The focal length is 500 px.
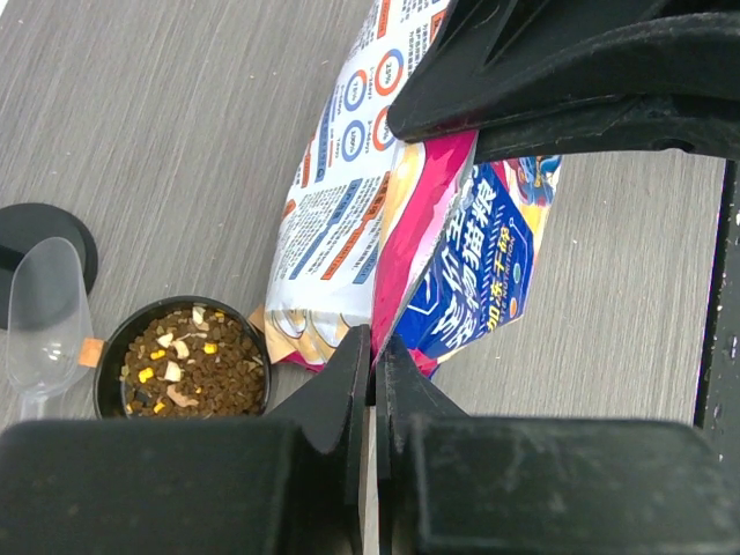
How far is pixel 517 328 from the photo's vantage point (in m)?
0.43

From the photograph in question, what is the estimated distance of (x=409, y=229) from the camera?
13.9 centimetres

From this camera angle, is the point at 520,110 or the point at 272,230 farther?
the point at 272,230

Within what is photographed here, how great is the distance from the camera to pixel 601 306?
1.427 ft

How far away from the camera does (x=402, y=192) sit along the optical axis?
0.490 ft

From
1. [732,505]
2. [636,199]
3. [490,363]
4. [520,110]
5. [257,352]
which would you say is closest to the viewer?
[732,505]

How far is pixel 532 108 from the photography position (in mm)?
123

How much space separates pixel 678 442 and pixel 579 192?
0.47 metres

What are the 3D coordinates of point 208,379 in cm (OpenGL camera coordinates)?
(-11.9, -7.6, -37.1)

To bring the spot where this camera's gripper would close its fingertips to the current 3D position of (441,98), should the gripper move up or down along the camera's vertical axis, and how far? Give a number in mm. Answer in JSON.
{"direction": "up", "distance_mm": 70}

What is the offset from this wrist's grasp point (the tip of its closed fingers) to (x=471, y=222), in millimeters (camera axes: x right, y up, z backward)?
(47, 44, -79)

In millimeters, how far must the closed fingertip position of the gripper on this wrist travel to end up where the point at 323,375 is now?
46

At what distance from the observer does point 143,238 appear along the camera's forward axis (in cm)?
44.0

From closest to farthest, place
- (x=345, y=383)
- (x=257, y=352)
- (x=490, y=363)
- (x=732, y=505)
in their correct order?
(x=732, y=505) < (x=345, y=383) < (x=257, y=352) < (x=490, y=363)

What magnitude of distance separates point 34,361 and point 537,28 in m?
0.43

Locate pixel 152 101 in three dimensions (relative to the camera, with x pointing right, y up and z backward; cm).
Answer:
(-20.2, 16.4, -46.6)

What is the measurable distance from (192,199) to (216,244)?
0.05 meters

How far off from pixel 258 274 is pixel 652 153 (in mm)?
384

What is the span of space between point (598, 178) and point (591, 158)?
0.066 ft

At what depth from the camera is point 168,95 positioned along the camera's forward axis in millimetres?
468

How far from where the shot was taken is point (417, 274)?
131mm

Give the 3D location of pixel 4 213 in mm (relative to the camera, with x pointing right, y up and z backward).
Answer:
(-311, 55, -427)

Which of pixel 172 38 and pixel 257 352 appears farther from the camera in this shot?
pixel 172 38

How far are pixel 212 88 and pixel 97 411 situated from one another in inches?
11.75

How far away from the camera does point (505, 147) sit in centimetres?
13.7

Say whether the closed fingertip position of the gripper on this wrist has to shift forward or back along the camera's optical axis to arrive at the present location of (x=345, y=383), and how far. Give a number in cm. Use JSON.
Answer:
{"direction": "back", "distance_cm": 5.1}
